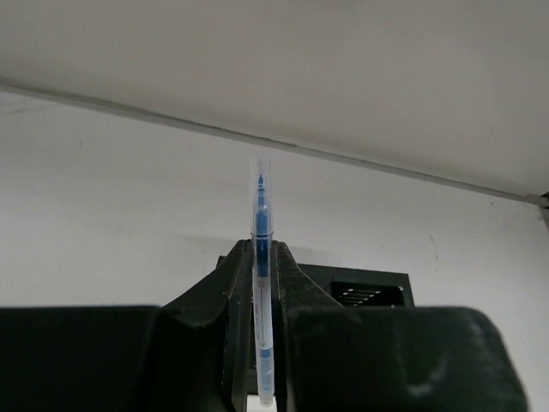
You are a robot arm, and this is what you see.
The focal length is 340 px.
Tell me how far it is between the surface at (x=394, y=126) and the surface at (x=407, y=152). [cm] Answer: 7.1 cm
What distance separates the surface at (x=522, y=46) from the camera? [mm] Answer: 404 mm
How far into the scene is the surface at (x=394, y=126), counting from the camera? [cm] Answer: 52.9 cm
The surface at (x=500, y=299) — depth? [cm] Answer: 51.0 cm
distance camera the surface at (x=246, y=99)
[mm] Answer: 503 mm
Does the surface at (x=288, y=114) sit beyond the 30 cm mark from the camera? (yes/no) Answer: yes
